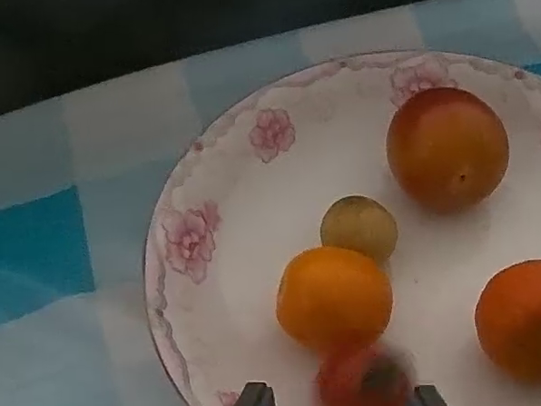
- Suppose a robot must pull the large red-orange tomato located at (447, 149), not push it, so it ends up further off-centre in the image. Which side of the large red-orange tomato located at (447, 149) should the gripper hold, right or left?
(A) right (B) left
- (A) right
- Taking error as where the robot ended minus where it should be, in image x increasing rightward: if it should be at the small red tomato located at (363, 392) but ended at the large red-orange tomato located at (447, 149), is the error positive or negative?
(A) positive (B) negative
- (A) positive
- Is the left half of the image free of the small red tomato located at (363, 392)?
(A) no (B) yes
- (B) yes
